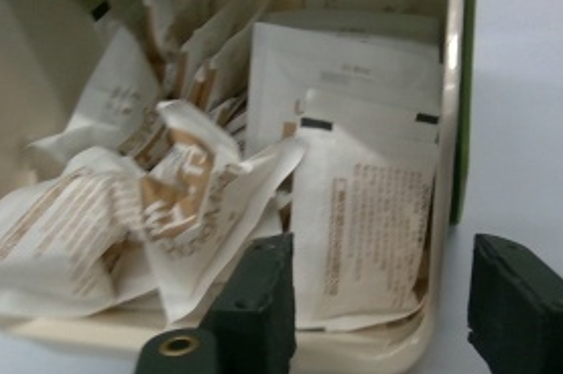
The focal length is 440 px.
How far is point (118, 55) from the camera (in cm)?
14.7
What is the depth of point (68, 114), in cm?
14.1
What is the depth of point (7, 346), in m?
0.194
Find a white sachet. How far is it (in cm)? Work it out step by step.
Pixel: (31, 265)
Opposite edges: (31, 186), (46, 315)
Size in pixels = sqrt((46 - 31)^2 + (315 - 186)^2) = 130 px
True size ≈ 3.7 cm
Depth = focal length * true size / size in pixels = 440 * 3.7 / 130 = 12.5 cm
